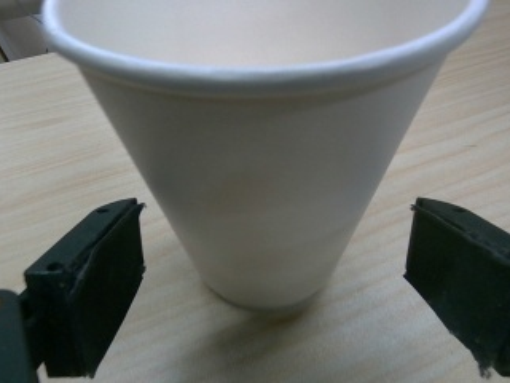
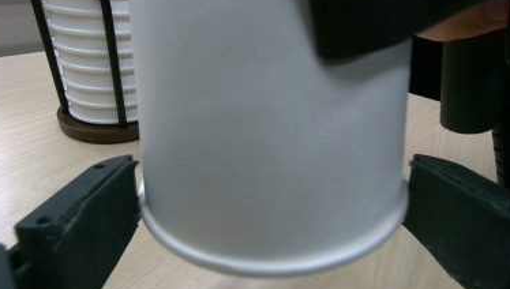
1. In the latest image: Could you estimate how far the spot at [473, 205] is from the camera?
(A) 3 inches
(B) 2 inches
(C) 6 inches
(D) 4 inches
A
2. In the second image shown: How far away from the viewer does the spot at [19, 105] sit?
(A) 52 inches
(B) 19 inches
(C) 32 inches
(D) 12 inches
D
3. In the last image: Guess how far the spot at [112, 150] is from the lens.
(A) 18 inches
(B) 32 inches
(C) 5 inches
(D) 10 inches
D
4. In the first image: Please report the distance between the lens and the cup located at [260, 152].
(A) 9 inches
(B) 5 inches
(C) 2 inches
C
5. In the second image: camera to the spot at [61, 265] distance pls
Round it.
2 inches
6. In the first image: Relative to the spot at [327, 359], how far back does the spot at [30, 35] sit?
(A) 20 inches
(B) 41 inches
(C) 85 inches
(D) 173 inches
B
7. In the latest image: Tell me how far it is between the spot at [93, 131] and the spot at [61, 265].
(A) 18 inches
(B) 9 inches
B
